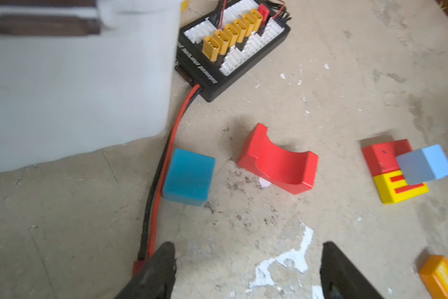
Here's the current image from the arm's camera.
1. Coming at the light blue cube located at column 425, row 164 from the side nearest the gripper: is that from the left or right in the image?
left
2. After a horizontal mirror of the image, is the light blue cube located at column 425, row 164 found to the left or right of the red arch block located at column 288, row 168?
left
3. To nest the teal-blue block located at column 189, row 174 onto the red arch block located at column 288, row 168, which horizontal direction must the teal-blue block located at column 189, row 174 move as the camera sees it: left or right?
right
